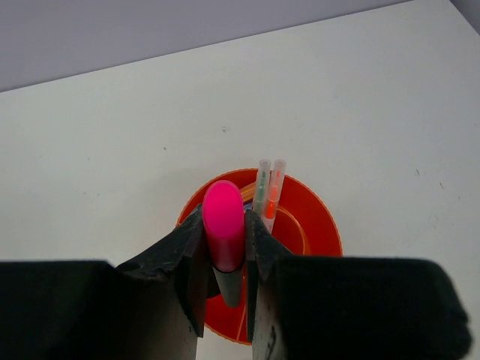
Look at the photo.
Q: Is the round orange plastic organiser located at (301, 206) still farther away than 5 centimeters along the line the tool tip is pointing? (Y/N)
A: Y.
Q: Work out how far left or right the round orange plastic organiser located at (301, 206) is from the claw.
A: About 6.5 centimeters to the right.
